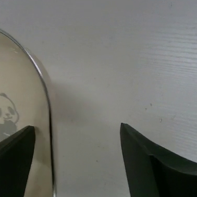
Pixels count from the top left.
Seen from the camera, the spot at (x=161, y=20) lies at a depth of twenty-one centimetres.
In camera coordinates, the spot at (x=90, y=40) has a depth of twenty-four centimetres.
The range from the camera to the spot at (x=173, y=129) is twenty-one centimetres.
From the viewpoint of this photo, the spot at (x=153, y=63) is twenty-two centimetres away.
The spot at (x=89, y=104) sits twenty-four centimetres from the camera.
